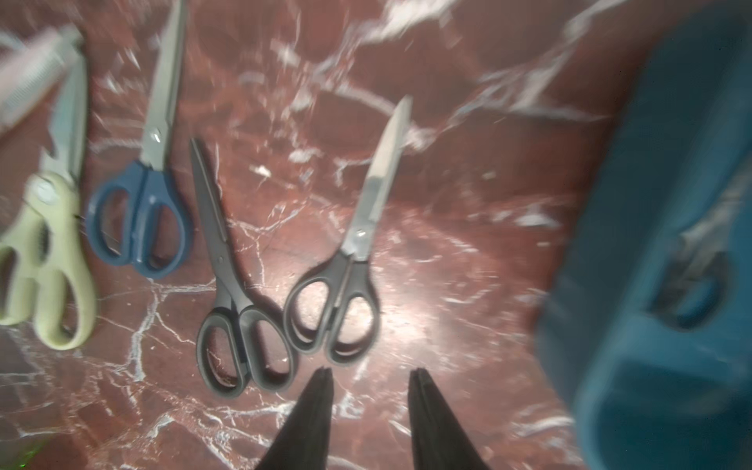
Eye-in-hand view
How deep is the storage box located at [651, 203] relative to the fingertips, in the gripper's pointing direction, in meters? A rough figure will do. About 0.04 meters.
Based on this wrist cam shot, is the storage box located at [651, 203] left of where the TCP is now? No.
